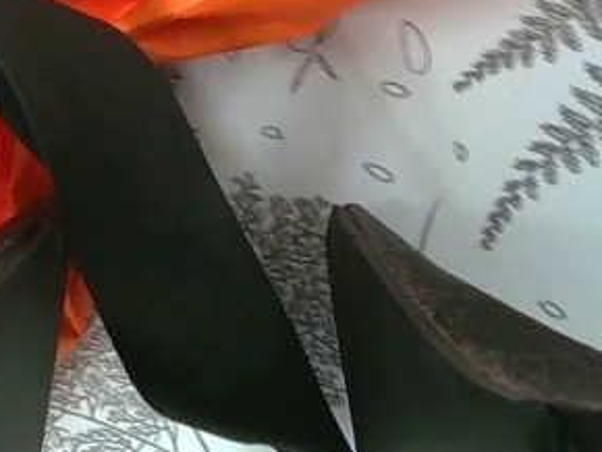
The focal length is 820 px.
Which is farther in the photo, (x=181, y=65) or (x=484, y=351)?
(x=181, y=65)

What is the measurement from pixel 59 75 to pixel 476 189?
0.255ft

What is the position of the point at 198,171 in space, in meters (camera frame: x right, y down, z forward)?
(-0.015, -0.008, 0.120)

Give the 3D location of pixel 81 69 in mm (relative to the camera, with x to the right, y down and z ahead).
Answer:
(-30, -21, 108)

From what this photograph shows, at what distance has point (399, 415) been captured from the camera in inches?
3.92

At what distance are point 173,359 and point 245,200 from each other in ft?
0.160

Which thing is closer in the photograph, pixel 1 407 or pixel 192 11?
pixel 1 407

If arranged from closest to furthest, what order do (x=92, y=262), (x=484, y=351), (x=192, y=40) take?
(x=484, y=351)
(x=92, y=262)
(x=192, y=40)

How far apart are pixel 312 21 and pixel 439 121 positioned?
0.032 metres

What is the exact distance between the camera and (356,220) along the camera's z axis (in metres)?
0.135

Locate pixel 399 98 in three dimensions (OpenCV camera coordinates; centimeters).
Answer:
(1.8, -2.3, 15.0)

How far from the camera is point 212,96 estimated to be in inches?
6.19

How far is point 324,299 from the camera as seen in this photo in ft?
0.516

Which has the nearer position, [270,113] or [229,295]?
[229,295]

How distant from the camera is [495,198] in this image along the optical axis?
14.8 centimetres

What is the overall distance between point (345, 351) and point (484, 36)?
2.36 inches

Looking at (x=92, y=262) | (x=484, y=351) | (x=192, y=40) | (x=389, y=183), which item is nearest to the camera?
(x=484, y=351)

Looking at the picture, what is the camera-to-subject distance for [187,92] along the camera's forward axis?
0.158 meters

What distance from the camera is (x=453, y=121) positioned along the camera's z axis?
0.486 feet

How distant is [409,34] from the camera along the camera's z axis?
148 millimetres

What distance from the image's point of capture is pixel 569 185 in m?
0.146

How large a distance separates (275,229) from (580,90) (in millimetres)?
60
